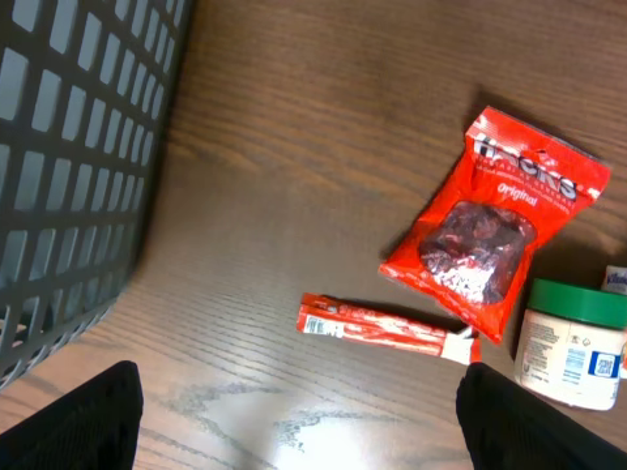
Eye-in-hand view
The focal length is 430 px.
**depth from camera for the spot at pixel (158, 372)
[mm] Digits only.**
375

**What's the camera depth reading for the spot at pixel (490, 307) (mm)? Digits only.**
335

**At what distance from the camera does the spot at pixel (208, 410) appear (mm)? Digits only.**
375

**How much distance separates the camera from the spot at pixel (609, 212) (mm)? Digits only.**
358

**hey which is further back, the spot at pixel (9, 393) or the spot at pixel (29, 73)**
spot at pixel (9, 393)

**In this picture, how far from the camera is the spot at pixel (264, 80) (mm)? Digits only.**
366

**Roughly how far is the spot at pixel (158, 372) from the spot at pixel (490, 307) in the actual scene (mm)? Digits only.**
288

